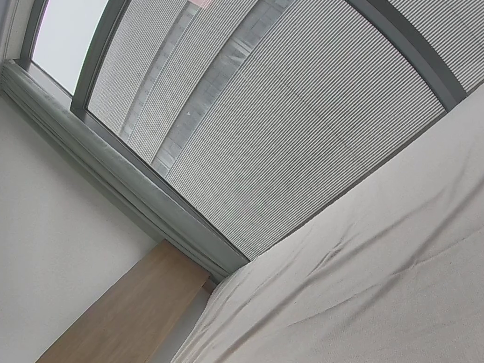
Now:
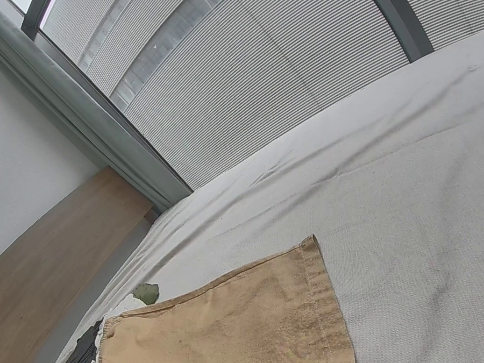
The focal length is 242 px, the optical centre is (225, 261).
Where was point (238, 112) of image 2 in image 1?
[288, 182]
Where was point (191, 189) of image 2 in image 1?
[247, 259]
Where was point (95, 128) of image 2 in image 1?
[151, 205]
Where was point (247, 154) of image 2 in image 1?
[300, 221]
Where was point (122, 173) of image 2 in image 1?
[179, 245]
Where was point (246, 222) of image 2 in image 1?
[325, 311]
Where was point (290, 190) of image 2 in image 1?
[366, 277]
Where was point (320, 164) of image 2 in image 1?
[391, 247]
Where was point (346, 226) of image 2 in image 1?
[435, 329]
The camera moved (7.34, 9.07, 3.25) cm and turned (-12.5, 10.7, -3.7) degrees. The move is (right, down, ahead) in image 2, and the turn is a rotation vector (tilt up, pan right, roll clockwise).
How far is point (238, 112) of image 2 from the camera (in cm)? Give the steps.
Match in image 1: (288, 182)
Lens distortion: too large to triangulate
Depth by eye ≈ 107.3 cm
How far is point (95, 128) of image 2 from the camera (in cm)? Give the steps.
Match in image 1: (151, 205)
Lens distortion: too large to triangulate
Depth by eye ≈ 115.0 cm
